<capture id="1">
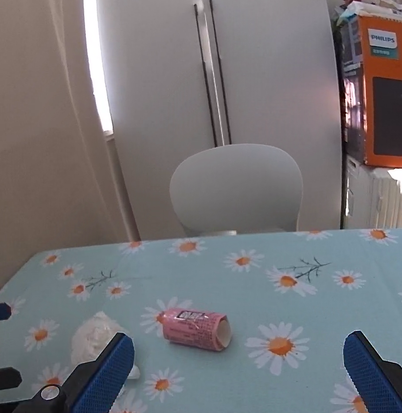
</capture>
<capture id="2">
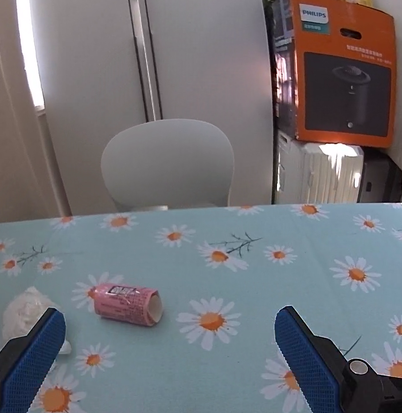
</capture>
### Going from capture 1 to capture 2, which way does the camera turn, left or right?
right

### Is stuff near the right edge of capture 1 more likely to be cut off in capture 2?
no

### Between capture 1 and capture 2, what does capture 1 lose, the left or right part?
right

